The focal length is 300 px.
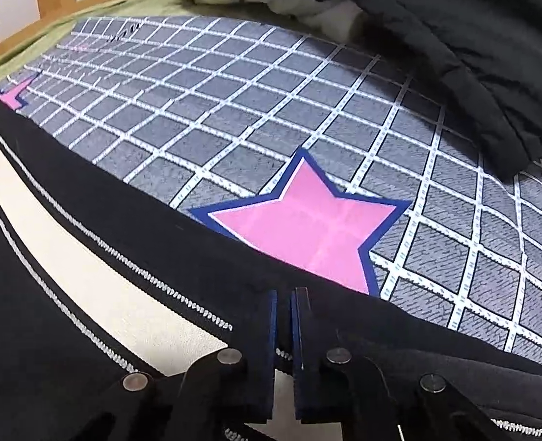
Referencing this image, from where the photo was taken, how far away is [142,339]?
11.8cm

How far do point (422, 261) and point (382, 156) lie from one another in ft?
0.274

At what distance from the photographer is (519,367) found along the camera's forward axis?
0.095 m

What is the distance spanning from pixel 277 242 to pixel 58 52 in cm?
53.9

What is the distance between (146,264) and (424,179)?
0.592ft

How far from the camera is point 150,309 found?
0.126 metres

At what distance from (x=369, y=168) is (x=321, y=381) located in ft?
0.508

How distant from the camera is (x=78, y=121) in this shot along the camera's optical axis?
233 mm

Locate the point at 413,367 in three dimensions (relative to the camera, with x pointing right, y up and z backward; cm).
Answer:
(5.3, -5.6, -9.6)

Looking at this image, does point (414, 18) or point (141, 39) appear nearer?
point (414, 18)

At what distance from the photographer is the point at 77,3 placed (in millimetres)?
509

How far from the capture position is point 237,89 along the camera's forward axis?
25.2 centimetres

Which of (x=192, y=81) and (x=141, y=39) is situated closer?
(x=192, y=81)

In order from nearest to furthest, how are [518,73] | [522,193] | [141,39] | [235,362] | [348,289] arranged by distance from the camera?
1. [235,362]
2. [348,289]
3. [518,73]
4. [522,193]
5. [141,39]

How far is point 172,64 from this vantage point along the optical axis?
288mm

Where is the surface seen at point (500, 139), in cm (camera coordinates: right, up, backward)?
(17.3, 6.2, -17.5)

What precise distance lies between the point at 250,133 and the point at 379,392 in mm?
189

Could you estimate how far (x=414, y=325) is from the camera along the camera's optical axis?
11.5cm

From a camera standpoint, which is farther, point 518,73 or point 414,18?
point 414,18

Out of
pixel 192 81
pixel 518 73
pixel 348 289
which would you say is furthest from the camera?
pixel 192 81

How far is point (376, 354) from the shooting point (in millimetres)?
102

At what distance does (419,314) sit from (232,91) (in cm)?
22.8

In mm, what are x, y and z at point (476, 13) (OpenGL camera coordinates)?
(169, 174, -164)
